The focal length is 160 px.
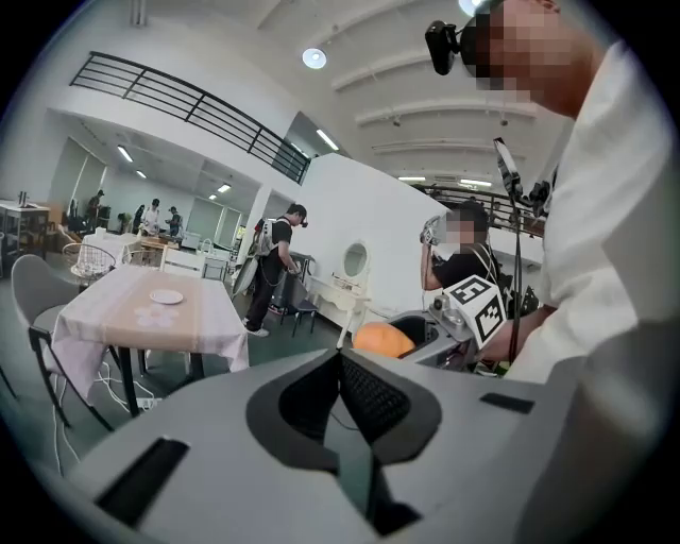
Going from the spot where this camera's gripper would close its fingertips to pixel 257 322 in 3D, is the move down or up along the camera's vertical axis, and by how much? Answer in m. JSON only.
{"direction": "down", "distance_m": 0.545}

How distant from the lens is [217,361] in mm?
1196

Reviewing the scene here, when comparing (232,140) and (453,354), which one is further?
(232,140)

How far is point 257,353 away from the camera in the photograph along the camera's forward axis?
1.458 metres

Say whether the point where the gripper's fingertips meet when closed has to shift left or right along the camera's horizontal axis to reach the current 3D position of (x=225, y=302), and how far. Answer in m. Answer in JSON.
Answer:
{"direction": "left", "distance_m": 0.612}

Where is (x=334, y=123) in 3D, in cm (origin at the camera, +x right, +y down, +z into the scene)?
(-15.5, -474.6, 406.8)

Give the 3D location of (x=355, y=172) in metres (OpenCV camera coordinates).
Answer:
(0.341, -2.049, 3.009)

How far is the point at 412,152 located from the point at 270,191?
5.380 m

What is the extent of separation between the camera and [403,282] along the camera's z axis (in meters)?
2.259

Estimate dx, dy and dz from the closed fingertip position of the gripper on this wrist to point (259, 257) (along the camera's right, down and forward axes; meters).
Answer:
(-0.847, -0.197, 1.483)

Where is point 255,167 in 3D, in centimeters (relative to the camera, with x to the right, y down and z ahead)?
(-183.5, -229.0, 292.9)

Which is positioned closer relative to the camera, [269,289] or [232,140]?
[269,289]

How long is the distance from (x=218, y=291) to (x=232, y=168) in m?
3.183

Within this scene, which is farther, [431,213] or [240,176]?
[240,176]

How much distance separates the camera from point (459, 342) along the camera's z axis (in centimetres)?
17.2

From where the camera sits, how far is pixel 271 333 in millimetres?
1942

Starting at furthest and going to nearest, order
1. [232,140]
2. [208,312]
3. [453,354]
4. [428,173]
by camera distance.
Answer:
[428,173], [232,140], [208,312], [453,354]

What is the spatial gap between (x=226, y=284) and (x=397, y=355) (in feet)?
13.830

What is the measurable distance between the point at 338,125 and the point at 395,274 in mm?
5258

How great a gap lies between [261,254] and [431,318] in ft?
5.289

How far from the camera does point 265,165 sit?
3.072 m

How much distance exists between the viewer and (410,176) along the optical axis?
5969 mm

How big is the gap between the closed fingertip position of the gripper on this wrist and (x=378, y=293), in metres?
2.397

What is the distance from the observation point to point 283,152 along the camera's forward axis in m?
3.453

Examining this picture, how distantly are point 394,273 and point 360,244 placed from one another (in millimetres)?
768

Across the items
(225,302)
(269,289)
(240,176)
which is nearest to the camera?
(225,302)

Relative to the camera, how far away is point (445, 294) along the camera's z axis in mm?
231
